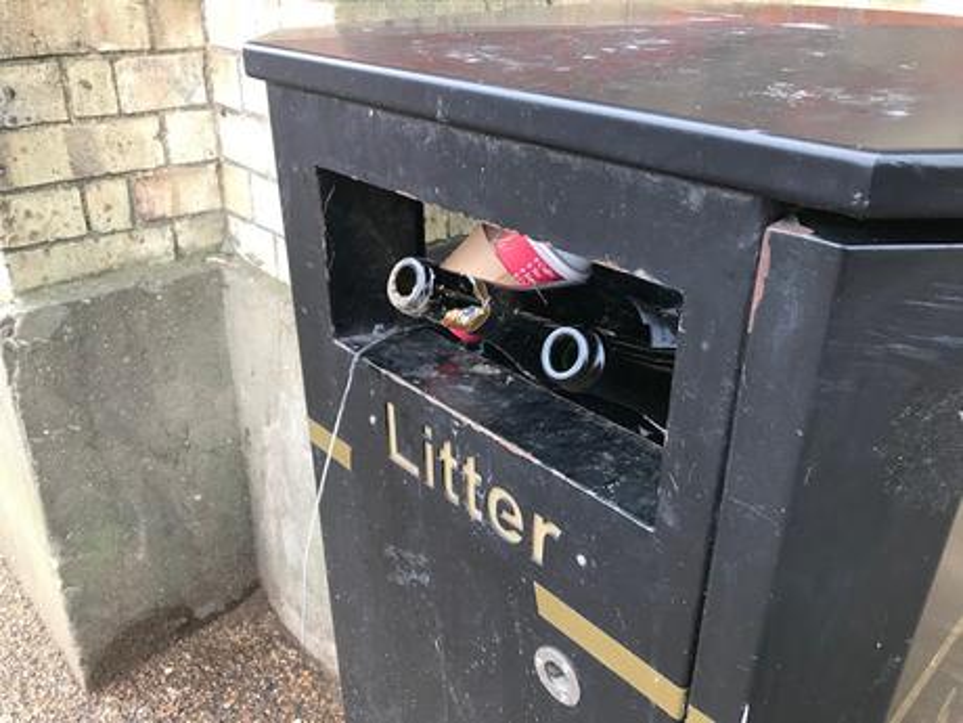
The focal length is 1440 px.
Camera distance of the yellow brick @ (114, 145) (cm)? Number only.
264.4
